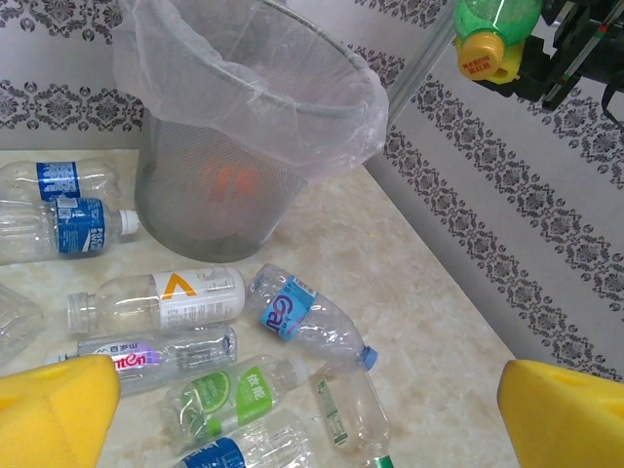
which way do i move the gripper sideways to get away from the orange cap at pixel (482, 53)?
Left.
How do I get the orange cap at pixel (482, 53) to the location of the green-labelled bottle at pixel (490, 26)? Answer in camera directions: left/right, up/down, forward/back.
Right 1.2 cm; up 2.5 cm; forward 1.0 cm.
